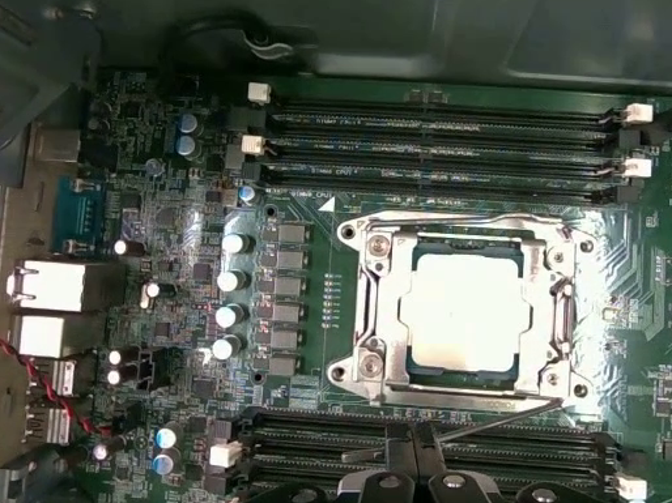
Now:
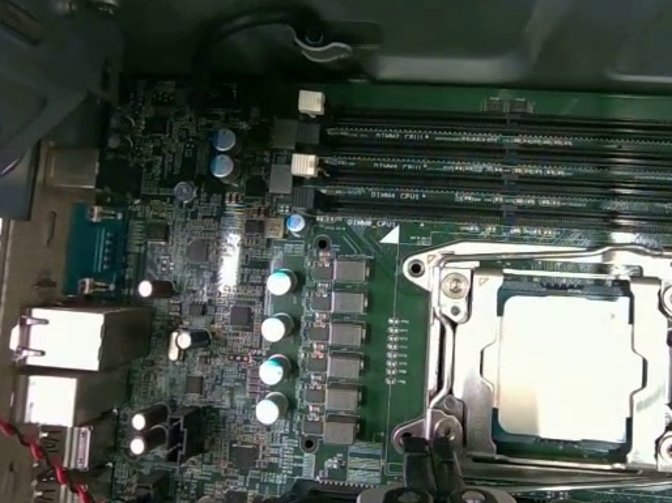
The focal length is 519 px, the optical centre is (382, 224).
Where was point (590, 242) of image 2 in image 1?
[491, 211]
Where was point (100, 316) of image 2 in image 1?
[81, 267]
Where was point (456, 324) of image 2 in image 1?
[379, 278]
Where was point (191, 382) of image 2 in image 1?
[160, 327]
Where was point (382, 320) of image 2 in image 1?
[319, 275]
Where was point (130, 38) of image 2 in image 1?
[106, 37]
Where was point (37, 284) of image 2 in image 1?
[28, 241]
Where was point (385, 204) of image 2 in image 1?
[322, 178]
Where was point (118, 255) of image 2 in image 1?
[97, 220]
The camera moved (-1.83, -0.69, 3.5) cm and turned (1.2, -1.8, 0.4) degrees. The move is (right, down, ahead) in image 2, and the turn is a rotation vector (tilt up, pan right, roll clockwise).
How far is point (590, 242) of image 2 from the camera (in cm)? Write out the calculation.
Match in image 1: (491, 211)
Lens distortion: small
Without the rotation = (491, 211) rotated by (-1.2, 1.8, -0.4) degrees = (508, 221)
Parallax in x = 508 - 590 = -82 px
Pixels from centre = 508 - 382 = 126 px
Depth = (focal length * move right - pixels from centre * move ahead) / parallax = (519 * (-1.83) - 126 * 3.5) / (-82) = (-949.77 - 441) / (-82) = -1390.77 / (-82) = 17.0 cm
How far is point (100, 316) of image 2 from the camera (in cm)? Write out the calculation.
Match in image 1: (81, 267)
Lens distortion: small
Without the rotation = (81, 267) rotated by (-1.2, 1.8, -0.4) degrees = (102, 279)
Parallax in y = 279 - 316 = -37 px
Pixels from centre = 279 - 224 = 55 px
Depth = (focal length * move down - pixels from centre * move ahead) / parallax = (519 * (-0.69) - 55 * 3.5) / (-37) = (-358.11 - 192.5) / (-37) = -550.61 / (-37) = 14.9 cm
